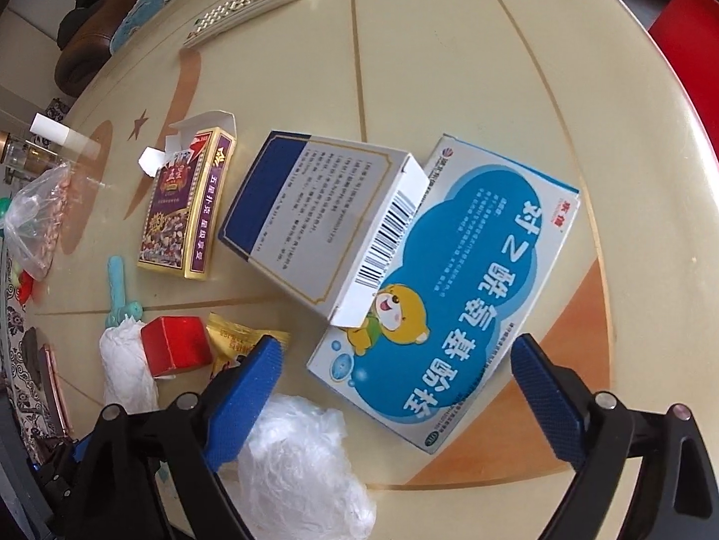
If your eyes travel up the frame, which of the card pack or the plastic wad is the final one they meet?

the card pack

Hit the card pack sideways toward the farthest side edge of the frame. Which way is that, left or right?

right

To put the red block at (176, 346) dead centre, is aiming the camera a bit more to the right the correct fix?

no

If you crop this photo a little at a time from the top edge, which of the card pack or the cartoon bear gets cut off first?

the card pack

To put a marker next to the card pack on the side nearest the cartoon bear, should it go on the left or right of the card pack in the photo?

right

Suppose a caption reads 'the red block at (176, 346) appears on the right side of the plastic wad'. Is the caption correct?

no

